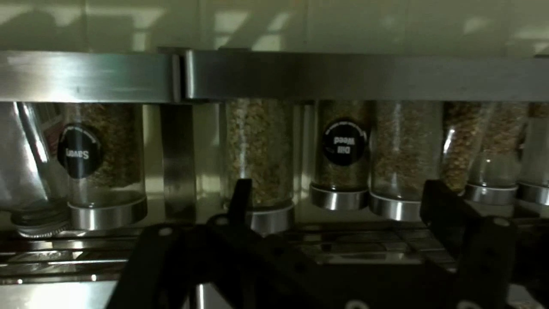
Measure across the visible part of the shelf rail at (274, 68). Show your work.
Real size ≈ 2.3 cm
Edges: (274, 52), (274, 97)
Size in the image = 97 − 52 = 45 px
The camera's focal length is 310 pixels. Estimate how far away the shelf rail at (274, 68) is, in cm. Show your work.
Depth = focal length × real size ÷ size in the image = 310 × 2.3 ÷ 45 = 15.8 cm
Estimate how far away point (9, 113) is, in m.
0.179
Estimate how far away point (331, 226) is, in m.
0.266
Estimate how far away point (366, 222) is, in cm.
27.1
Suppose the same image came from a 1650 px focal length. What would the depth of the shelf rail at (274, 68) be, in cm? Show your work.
Depth = focal length × real size ÷ size in the image = 1650 × 2.3 ÷ 45 = 84.3 cm
